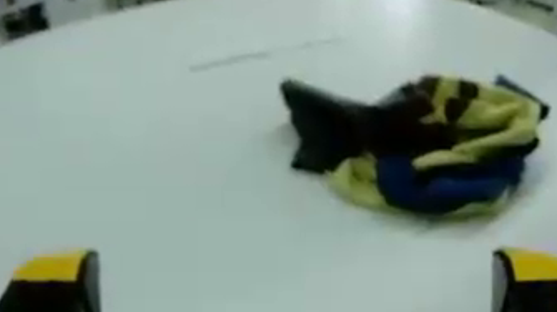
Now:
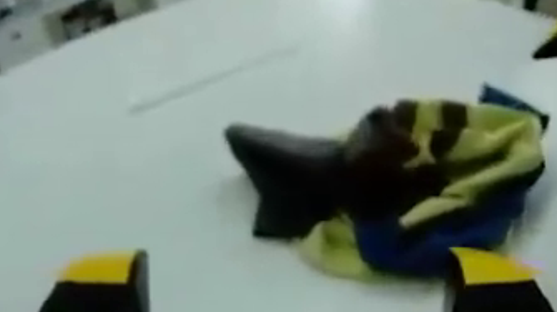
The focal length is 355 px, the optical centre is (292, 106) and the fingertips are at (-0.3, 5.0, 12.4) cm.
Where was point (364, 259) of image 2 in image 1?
[383, 194]
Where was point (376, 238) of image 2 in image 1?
[394, 176]
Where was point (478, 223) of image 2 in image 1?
[479, 178]
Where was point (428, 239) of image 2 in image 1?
[437, 184]
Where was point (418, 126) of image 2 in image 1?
[437, 94]
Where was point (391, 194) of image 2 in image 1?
[408, 141]
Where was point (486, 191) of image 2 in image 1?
[487, 153]
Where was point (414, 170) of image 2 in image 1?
[429, 125]
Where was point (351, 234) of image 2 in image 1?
[373, 171]
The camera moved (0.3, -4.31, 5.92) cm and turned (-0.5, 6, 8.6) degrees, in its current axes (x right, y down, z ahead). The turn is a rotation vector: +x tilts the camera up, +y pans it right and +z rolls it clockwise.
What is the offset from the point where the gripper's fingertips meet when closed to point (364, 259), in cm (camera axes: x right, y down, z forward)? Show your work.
Match in image 1: (383, 194)
Lens distortion: too large to triangulate
Depth ~ 20.6 cm
Right of the camera ~ 4.6 cm
Down from the camera ~ 9.7 cm
From the fingertips = (right, down, depth) - fingertips = (4.6, 9.7, 20.6) - (-0.3, 5.0, 12.4) = (4.9, 4.7, 8.2) cm
Would the fingertips close on that exact spot? no
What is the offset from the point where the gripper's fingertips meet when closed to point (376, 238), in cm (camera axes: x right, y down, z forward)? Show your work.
Match in image 1: (394, 176)
Lens distortion: too large to triangulate
Depth ~ 20.2 cm
Right of the camera ~ 5.2 cm
Down from the camera ~ 8.1 cm
From the fingertips = (right, down, depth) - fingertips = (5.2, 8.1, 20.2) - (-0.3, 5.0, 12.4) = (5.5, 3.1, 7.8) cm
Would the fingertips close on that exact spot? no
